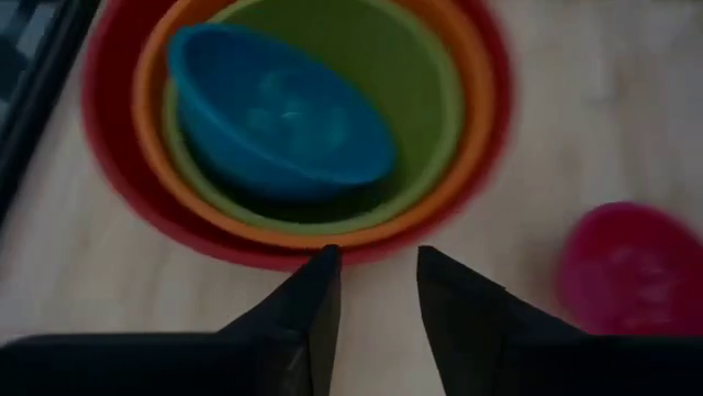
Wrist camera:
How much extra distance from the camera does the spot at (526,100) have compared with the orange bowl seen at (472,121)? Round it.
12cm
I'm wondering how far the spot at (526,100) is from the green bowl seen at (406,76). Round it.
15cm
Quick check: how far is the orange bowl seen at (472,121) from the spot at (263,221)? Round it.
14cm
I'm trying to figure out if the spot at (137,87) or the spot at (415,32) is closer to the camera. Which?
the spot at (137,87)
